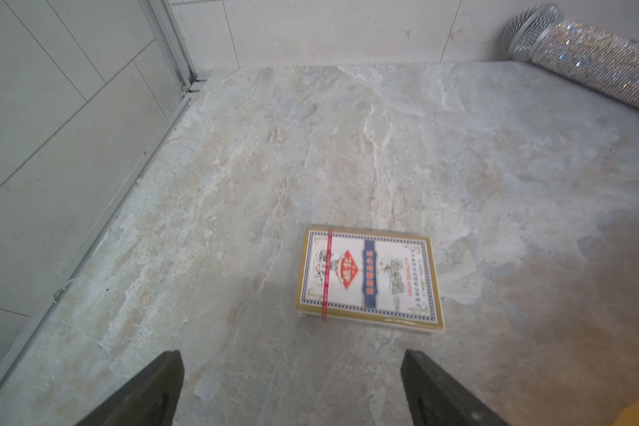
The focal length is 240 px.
<question>What is the lateral distance, with direction, from the gripper tips to the card box at 367,274?</question>
<answer>right: 4.7 cm</answer>
<question>Say the depth of the card box at 367,274.</question>
<answer>around 15.3 cm</answer>
